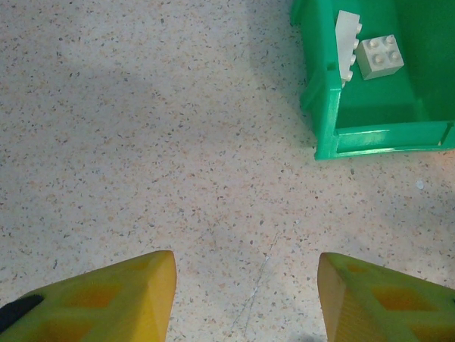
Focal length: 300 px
Horizontal centring check: should the small white lego at column 379, row 57 move left or right, with the camera held still?

Left.

is the green container at column 422, row 107 right of the gripper?

Yes.

Should the gripper go up or down in the frame to approach the small white lego at column 379, row 57?

Up.

